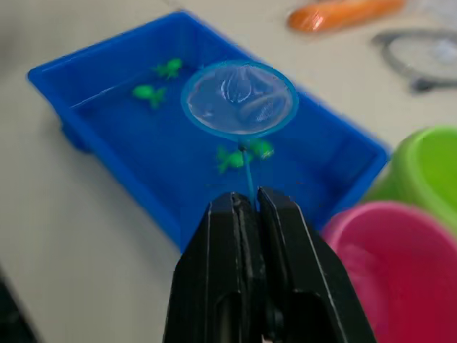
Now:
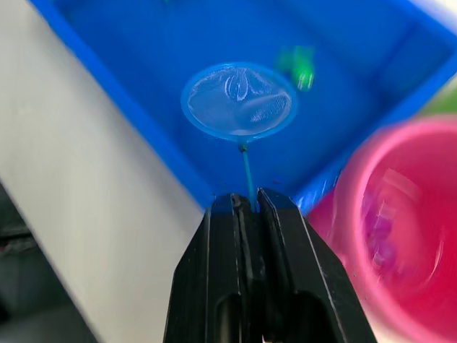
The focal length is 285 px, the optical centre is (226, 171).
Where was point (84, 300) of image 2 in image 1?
out of view
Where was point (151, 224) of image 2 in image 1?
[142, 310]
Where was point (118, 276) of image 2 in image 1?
out of view
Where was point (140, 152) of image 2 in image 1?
[132, 239]
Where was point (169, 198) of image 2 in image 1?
[160, 282]
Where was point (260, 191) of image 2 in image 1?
on the gripper
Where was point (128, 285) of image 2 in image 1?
out of view
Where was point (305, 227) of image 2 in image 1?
on the gripper
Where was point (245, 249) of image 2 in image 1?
on the gripper
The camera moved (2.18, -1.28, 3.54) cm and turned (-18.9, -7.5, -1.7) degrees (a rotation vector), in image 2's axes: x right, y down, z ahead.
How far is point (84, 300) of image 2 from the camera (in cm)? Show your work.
In image 1: out of view, so can't triangulate
Depth ≈ 21.7 cm
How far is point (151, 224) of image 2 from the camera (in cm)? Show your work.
In image 1: (142, 310)
Lens distortion: small
Without the rotation = (142, 310) rotated by (18.9, 7.5, 1.7) degrees = (185, 203)
Disparity in x = 185 − 151 = 34 px
Pixels from centre = 185 − 226 = -41 px
Depth = (focal length × move right − pixels from centre × move ahead) / disparity = (285 × 2.18 − (-41) × 3.54) / 34 = (621.3 − (-145.14)) / 34 = 766.44 / 34 = 22.5 cm
